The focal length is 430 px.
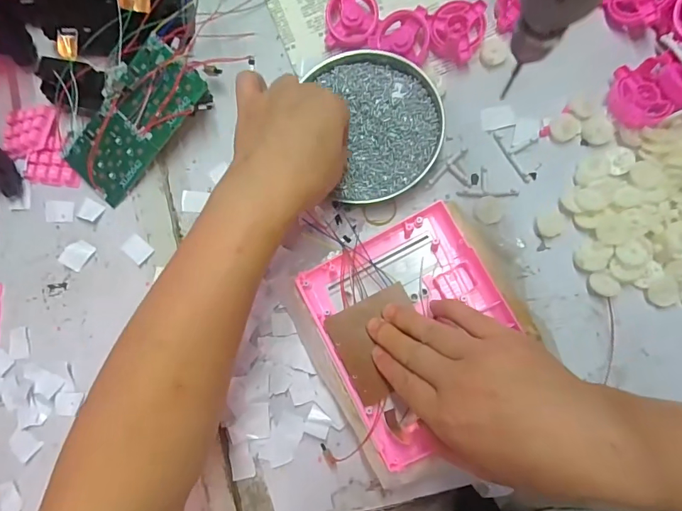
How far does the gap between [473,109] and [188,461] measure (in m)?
0.363

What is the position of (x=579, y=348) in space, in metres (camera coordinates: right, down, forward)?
(0.193, 0.077, 0.350)

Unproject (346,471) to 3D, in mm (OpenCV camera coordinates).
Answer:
(4, 180, 344)

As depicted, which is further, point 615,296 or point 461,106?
point 461,106

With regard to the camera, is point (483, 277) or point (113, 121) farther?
point (113, 121)

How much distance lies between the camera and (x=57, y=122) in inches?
16.21

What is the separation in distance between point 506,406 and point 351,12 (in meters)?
0.360

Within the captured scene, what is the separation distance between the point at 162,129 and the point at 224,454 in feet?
0.954

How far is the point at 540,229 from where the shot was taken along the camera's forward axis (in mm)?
369

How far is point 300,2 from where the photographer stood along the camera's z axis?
43.5 cm

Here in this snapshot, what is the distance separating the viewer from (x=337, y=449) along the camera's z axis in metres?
0.348

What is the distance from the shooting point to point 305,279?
34.5cm

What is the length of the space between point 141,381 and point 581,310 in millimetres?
333

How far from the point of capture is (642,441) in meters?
0.218

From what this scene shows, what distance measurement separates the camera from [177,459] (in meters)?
0.230

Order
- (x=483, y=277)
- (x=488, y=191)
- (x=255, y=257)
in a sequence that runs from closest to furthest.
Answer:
(x=255, y=257)
(x=483, y=277)
(x=488, y=191)

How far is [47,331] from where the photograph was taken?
1.267 ft

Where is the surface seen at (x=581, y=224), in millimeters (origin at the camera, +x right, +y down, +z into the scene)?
(197, -24, 363)

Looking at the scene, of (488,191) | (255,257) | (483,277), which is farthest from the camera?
(488,191)

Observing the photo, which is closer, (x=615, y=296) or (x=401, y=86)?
(x=615, y=296)

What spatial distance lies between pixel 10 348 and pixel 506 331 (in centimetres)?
43.4

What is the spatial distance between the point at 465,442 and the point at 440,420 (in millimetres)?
18

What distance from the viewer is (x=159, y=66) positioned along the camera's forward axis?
1.254 ft
